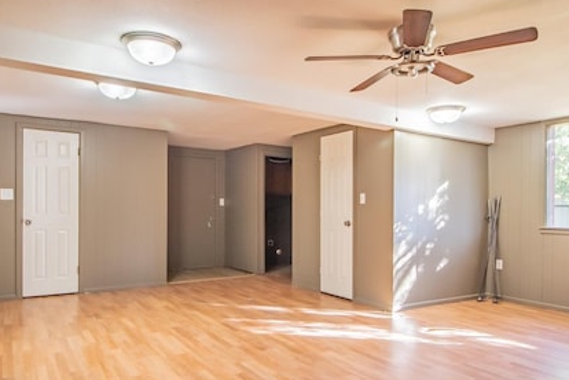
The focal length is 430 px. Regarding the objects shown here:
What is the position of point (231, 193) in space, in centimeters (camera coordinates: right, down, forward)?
(-97, 7, 783)

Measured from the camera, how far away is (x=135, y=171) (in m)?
5.92

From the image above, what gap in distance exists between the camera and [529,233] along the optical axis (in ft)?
17.1

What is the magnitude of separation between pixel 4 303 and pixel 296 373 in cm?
382

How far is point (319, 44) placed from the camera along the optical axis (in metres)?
2.83

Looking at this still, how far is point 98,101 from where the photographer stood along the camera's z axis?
4464 mm

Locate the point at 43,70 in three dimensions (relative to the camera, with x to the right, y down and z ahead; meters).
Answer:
(-1.56, -0.76, 2.78)

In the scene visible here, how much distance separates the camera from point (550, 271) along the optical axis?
501cm

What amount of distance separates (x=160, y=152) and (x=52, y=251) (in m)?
1.90

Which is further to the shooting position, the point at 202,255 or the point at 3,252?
the point at 202,255

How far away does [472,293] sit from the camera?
5.50m

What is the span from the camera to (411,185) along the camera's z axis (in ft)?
16.2

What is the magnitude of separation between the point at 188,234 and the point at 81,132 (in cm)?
270

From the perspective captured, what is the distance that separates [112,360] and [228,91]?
221 centimetres

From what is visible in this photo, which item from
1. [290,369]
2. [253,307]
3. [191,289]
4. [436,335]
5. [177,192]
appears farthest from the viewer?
[177,192]

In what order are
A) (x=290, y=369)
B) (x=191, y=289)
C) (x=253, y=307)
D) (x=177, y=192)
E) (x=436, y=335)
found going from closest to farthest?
(x=290, y=369) < (x=436, y=335) < (x=253, y=307) < (x=191, y=289) < (x=177, y=192)

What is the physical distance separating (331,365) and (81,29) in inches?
108

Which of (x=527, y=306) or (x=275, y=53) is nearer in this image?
(x=275, y=53)

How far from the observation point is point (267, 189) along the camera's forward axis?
303 inches

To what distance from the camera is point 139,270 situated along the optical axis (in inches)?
233

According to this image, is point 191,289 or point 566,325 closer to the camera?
point 566,325

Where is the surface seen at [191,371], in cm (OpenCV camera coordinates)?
(-64, 125, 291)

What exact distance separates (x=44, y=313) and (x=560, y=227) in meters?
5.79
